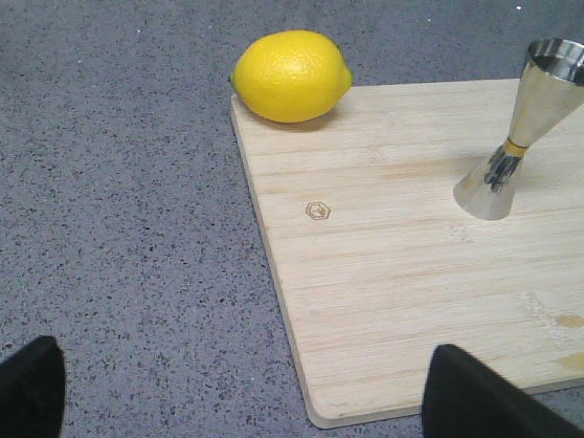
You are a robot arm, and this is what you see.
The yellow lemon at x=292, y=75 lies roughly 11.5 inches from the fingertips.
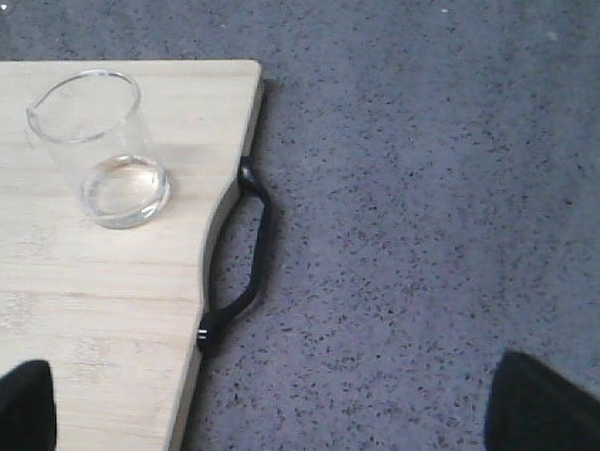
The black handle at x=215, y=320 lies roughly 6.0 inches from the fingertips.
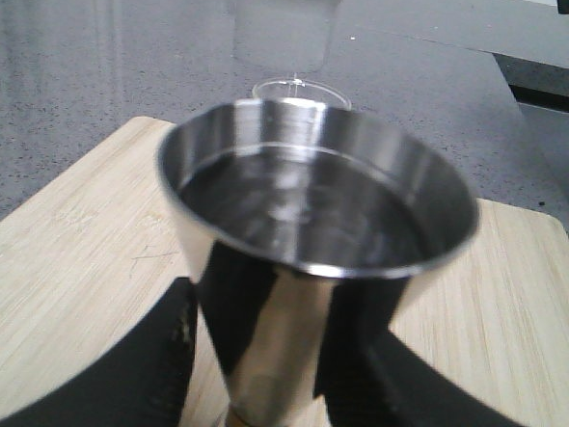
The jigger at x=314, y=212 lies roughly 1.3 inches from the fingertips.
